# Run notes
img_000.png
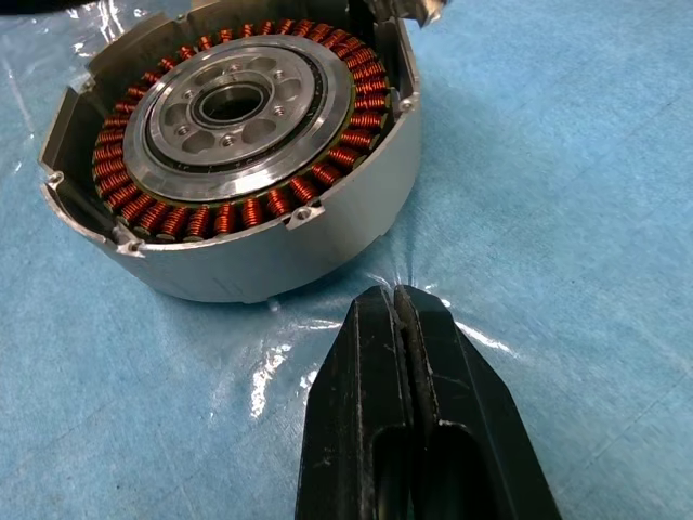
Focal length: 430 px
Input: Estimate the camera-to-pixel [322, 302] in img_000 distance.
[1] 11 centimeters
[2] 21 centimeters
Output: 1
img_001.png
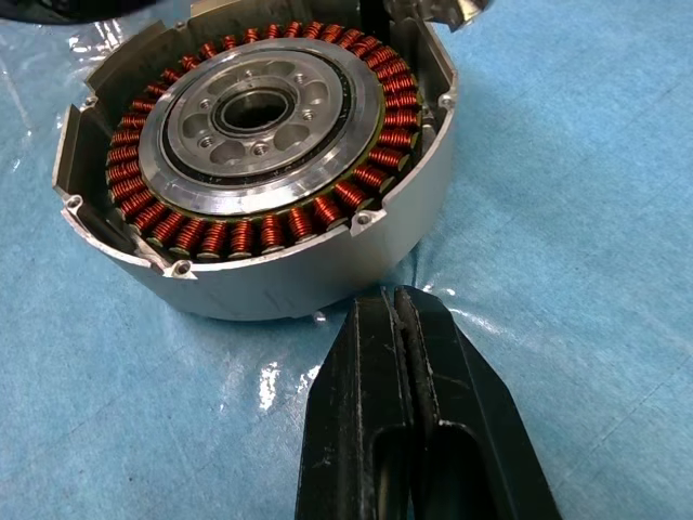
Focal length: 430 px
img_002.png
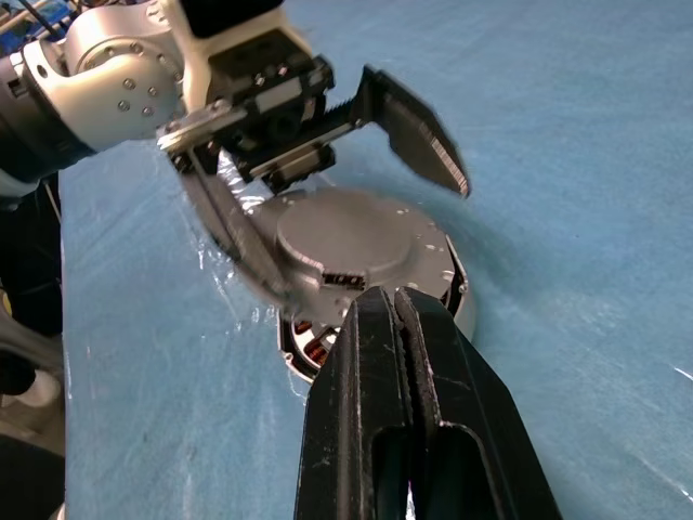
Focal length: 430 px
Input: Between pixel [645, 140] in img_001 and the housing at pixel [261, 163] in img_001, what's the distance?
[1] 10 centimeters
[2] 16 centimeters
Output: 1
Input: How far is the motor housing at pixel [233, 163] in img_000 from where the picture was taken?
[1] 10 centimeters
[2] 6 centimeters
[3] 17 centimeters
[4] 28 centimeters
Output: 1
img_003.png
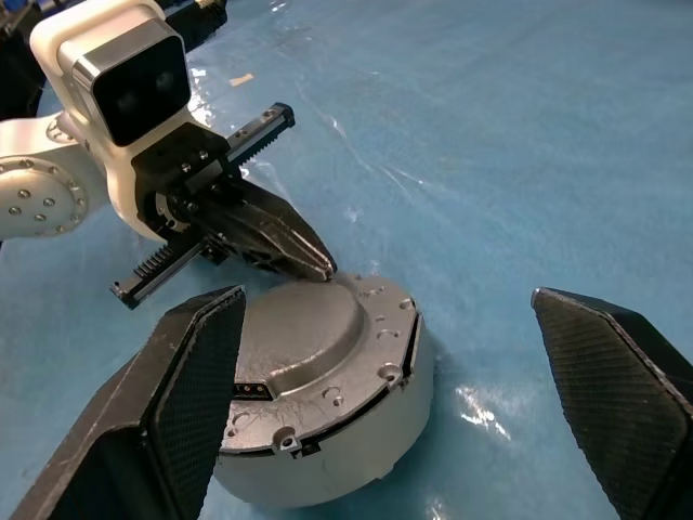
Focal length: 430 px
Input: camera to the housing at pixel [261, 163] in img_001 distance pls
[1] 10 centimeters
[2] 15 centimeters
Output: 1
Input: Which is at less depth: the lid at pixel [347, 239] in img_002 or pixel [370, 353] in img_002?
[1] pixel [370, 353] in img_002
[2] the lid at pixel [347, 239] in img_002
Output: 1
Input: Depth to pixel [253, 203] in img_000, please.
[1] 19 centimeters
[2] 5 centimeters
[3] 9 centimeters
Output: 3
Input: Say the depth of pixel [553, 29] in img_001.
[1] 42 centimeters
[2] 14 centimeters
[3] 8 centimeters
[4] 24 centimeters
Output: 2
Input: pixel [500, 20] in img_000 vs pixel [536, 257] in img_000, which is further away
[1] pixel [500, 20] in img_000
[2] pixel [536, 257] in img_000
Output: 1
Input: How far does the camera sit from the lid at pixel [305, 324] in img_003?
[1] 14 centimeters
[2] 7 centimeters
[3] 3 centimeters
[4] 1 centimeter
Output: 1
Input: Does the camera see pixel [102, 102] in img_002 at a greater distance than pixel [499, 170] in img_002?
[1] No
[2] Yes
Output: 1
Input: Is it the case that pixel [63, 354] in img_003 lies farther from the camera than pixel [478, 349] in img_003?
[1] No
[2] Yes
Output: 2
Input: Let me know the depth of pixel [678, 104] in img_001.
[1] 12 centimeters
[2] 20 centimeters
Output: 1
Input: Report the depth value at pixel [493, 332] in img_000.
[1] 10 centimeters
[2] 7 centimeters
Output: 1
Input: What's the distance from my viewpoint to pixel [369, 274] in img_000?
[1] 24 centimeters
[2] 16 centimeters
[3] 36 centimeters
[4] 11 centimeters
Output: 4
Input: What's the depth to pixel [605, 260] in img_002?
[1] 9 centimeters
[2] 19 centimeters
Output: 2
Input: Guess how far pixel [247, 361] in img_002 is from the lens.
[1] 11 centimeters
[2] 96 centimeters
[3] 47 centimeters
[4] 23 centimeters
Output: 4
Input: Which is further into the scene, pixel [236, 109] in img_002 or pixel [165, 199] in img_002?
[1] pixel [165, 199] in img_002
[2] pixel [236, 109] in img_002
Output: 1
